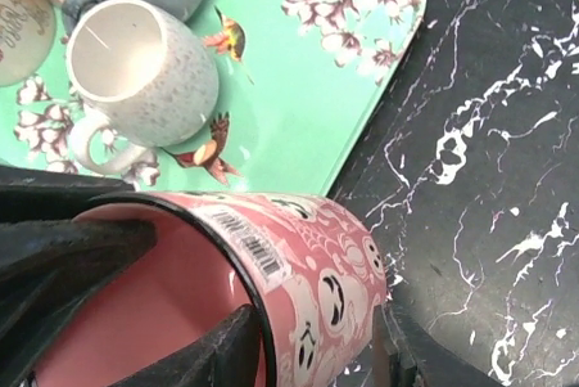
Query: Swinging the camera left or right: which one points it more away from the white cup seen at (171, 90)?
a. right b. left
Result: a. right
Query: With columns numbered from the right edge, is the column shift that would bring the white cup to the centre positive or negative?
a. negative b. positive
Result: a. negative
